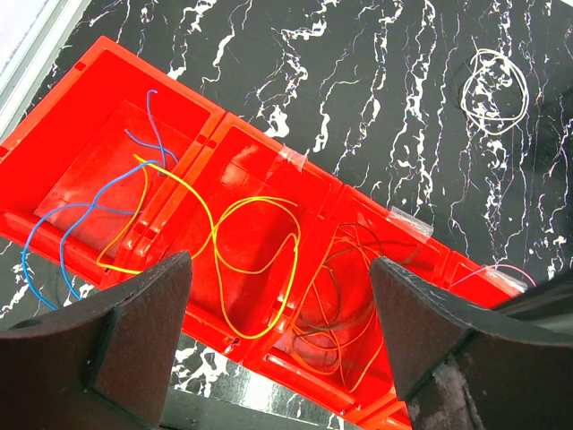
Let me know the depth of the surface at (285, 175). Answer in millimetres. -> ~329 millimetres
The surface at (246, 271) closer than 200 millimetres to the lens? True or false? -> false
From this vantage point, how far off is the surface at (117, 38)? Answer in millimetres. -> ~375 millimetres
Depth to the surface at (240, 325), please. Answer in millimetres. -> ~335 millimetres
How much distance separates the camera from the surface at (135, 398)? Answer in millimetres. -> ~91 millimetres
